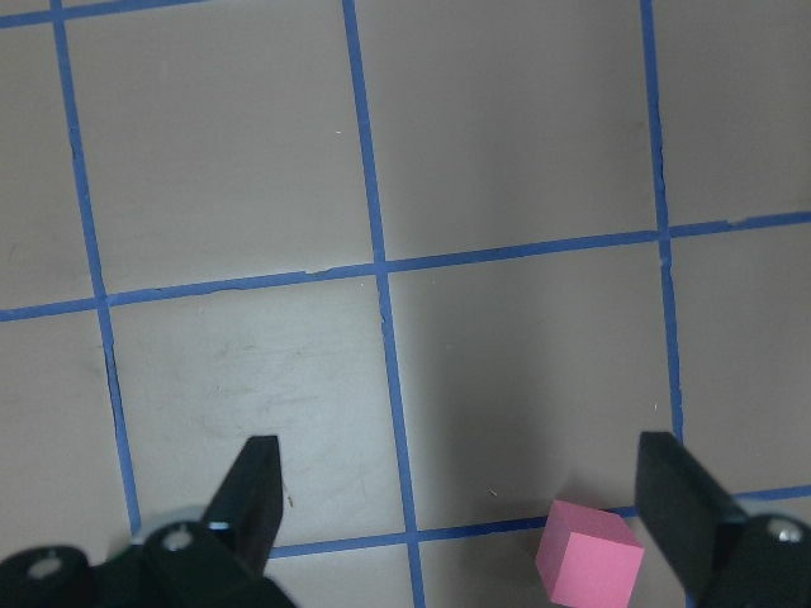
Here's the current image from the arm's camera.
### I need to line up with the pink cube at pixel (x=589, y=551). How far sideways? (Unit: millimeters) A rough figure will do. Tell me briefly.
Maybe 116 mm to the right.

### How far should the fingers shift up or down, in the wrist frame, to be in line with the pink cube at pixel (x=589, y=551)? (Unit: millimeters) A rough figure will do. Tell me briefly.
About 210 mm down.

### How far should I advance the hand so its fingertips are level with the pink cube at pixel (x=589, y=551)? (Unit: millimeters) A rough figure will do. Tell me briefly.
Looks like 259 mm.

